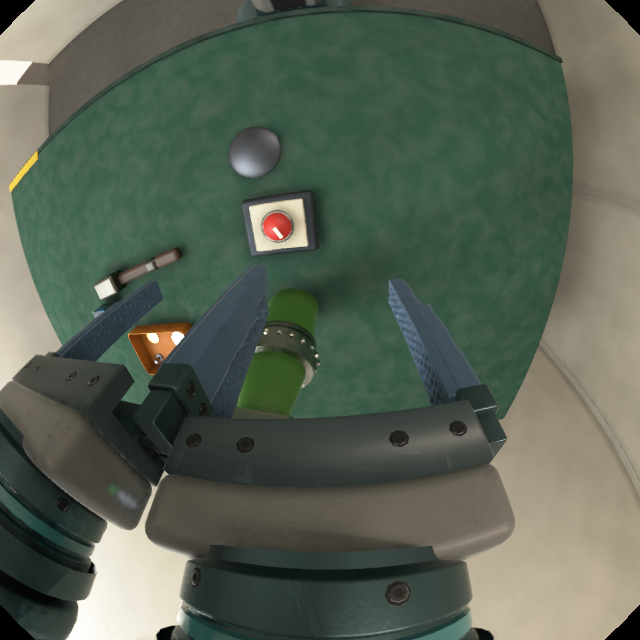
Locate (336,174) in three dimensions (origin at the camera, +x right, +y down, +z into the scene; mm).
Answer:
(28, -250, 395)

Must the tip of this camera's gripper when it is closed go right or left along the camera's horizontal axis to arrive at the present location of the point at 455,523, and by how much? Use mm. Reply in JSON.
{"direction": "right", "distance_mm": 20}

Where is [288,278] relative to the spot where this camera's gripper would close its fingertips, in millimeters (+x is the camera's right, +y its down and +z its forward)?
(-67, -66, 333)

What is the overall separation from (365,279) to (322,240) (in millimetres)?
113

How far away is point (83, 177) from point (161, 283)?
374 millimetres

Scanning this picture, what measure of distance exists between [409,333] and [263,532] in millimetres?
104

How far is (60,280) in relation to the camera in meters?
0.525

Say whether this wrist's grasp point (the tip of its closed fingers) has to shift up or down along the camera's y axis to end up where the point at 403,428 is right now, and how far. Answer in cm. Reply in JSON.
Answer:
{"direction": "down", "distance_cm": 4.2}

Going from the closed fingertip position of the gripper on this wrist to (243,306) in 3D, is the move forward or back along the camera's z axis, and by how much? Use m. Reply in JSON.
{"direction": "back", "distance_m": 0.052}

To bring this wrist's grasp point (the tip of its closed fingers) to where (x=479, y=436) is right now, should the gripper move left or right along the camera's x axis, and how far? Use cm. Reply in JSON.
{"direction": "right", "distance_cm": 3.3}

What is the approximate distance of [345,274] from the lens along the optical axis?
0.490 m

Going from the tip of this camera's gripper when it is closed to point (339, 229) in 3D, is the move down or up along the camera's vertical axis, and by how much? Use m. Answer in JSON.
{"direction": "up", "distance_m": 0.148}

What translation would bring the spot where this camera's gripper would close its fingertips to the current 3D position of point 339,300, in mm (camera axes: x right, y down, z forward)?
(35, -24, 351)

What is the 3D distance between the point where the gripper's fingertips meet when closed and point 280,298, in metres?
0.320

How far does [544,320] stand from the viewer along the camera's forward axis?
506 millimetres

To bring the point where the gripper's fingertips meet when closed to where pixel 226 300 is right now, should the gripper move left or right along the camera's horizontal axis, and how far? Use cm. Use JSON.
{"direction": "left", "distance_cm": 4.7}

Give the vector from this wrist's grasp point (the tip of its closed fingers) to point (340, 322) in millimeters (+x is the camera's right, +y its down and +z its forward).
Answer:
(39, 21, 378)

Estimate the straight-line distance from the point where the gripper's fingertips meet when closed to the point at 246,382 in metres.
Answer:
0.191

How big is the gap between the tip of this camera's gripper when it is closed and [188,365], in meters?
0.111

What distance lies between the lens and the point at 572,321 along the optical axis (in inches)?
41.70
